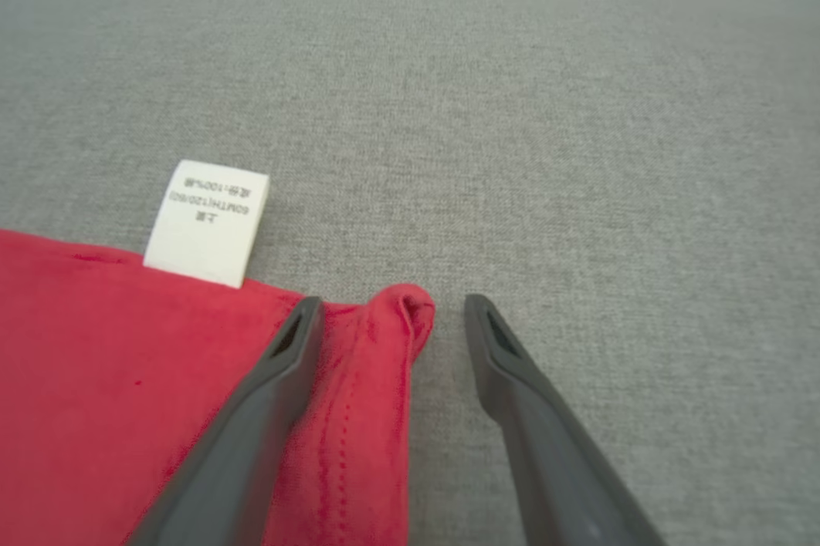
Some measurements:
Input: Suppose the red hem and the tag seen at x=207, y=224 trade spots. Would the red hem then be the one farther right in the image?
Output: no
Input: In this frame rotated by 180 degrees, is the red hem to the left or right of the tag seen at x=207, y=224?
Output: left
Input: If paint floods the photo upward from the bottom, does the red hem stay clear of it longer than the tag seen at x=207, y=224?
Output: no
